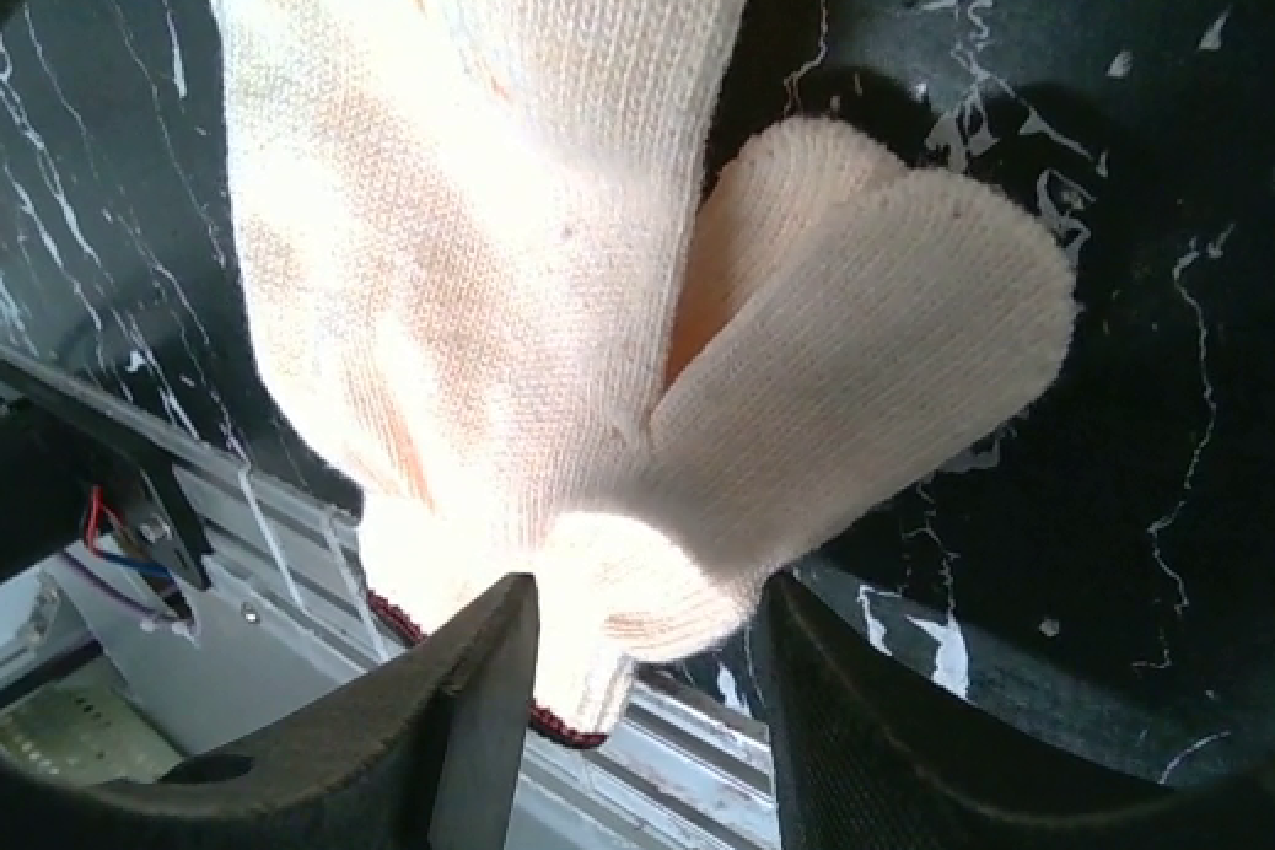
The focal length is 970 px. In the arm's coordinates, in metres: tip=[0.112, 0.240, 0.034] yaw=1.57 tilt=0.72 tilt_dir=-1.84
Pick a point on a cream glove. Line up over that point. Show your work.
Cream glove: at (610, 409)
Spot straight below the gripper: (674, 574)
Error right in the image ~ -0.010 m
Error up in the image ~ 0.029 m
Image right, in the arm's axes = (cos(yaw), sin(yaw)) = (cos(1.57), sin(1.57)) = (0.001, 1.000)
Image up, in the arm's axes = (-sin(yaw), cos(yaw)) = (-1.000, 0.001)
Move = error right * image right + error up * image up = -0.010 * (0.001, 1.000) + 0.029 * (-1.000, 0.001) = (-0.029, -0.010) m
New position = tip + move = (0.112, 0.240) + (-0.029, -0.010) = (0.083, 0.230) m
Length of the move = sqrt((-0.029)**2 + (-0.010)**2) = 0.031 m
Lined up before the move (within 0.02 m)? 0.031 >= 0.02, so no
